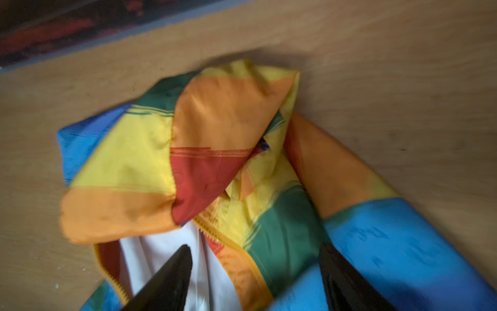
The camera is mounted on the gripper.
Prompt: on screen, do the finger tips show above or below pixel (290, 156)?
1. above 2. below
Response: 2. below

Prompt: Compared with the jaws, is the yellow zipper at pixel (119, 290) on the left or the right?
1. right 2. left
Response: 2. left

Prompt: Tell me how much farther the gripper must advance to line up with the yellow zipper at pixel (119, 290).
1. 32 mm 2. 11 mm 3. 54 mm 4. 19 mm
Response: 1. 32 mm

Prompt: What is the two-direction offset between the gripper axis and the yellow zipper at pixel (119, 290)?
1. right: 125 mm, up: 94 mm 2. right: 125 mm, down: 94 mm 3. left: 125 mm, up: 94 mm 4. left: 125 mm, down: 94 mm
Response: 4. left: 125 mm, down: 94 mm

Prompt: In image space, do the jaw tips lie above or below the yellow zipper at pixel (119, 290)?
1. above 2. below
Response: 1. above

